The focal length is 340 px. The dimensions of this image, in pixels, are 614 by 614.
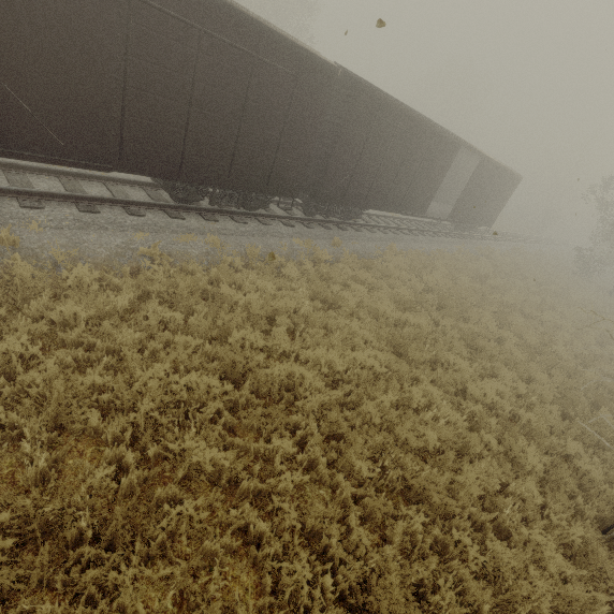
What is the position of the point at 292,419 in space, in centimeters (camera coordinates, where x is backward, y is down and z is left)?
(-535, 178, 22)

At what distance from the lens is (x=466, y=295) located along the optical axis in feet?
44.8

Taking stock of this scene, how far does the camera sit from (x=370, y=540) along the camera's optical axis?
4278 mm

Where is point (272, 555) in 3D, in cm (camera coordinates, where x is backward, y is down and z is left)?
(-381, 284, 39)

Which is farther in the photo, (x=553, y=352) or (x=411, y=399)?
(x=553, y=352)

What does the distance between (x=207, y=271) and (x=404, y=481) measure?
21.3 feet

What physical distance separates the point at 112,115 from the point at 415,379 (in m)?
8.48

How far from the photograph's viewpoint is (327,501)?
188 inches

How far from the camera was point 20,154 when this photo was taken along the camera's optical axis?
645 cm

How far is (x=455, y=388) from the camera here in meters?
8.09

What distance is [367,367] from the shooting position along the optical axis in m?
7.30

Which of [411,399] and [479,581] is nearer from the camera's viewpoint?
[479,581]

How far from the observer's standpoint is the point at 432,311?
37.1ft

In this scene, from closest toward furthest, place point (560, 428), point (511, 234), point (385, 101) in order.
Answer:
1. point (560, 428)
2. point (385, 101)
3. point (511, 234)

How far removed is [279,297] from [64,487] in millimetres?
5591

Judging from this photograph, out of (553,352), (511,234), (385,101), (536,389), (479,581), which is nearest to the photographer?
(479,581)

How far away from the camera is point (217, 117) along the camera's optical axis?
838 centimetres

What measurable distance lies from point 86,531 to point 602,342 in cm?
1990

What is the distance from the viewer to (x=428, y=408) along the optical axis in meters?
7.26

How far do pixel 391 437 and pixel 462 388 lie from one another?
312 cm

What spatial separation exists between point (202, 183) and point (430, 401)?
772cm

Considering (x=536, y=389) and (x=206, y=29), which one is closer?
(x=206, y=29)
